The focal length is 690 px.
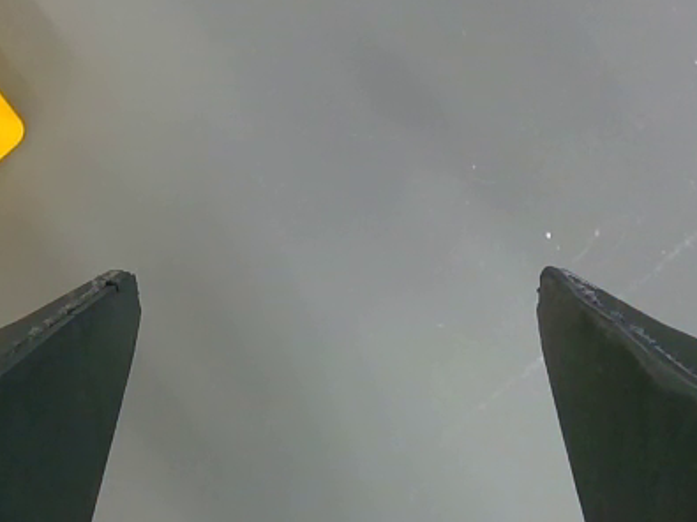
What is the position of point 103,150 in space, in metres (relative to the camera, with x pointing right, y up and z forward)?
(-0.117, 0.053, 0.321)

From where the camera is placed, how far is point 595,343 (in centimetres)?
11.8

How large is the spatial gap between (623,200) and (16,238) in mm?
284

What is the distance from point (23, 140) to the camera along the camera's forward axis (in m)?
0.323

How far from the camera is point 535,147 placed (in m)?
0.308

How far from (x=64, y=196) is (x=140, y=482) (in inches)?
5.56

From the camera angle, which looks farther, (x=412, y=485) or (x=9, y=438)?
(x=412, y=485)

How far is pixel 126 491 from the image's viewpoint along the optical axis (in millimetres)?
336

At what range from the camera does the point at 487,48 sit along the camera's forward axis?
0.999 ft

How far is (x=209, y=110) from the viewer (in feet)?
1.037

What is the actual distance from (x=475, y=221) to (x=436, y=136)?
4.2 cm

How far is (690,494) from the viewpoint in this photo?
8.8 cm

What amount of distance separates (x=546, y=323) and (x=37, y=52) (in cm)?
28.1

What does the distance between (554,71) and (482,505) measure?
19.9 centimetres

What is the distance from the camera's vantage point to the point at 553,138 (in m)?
0.307

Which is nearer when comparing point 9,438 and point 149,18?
point 9,438

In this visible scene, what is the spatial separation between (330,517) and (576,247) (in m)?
0.168

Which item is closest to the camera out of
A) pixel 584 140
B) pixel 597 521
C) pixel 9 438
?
pixel 9 438

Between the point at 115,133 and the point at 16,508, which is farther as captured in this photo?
the point at 115,133

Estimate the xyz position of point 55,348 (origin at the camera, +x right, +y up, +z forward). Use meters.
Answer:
(-0.046, -0.013, 0.107)

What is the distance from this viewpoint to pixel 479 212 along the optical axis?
0.312 m

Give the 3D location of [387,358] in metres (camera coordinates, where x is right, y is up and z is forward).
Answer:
(0.018, -0.044, 0.322)

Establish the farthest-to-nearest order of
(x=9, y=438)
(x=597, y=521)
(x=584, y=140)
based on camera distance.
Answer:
(x=584, y=140), (x=597, y=521), (x=9, y=438)
